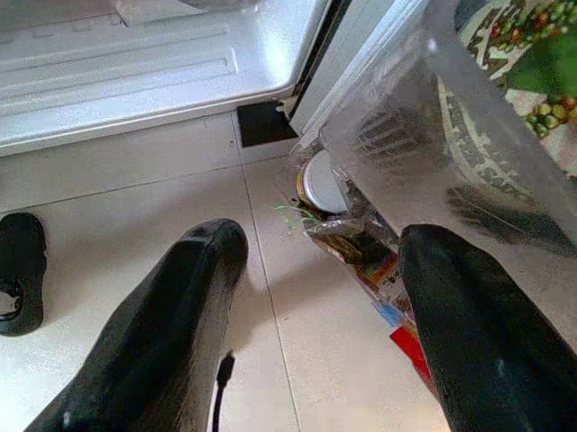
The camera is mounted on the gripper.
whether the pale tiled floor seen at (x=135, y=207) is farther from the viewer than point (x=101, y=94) yes
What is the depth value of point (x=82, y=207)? 61.9 centimeters
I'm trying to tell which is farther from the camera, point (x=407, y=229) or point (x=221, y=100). point (x=221, y=100)
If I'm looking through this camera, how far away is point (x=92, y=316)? 61.7 centimeters
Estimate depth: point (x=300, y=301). 65.4 centimeters
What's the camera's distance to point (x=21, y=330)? 58.9 centimeters
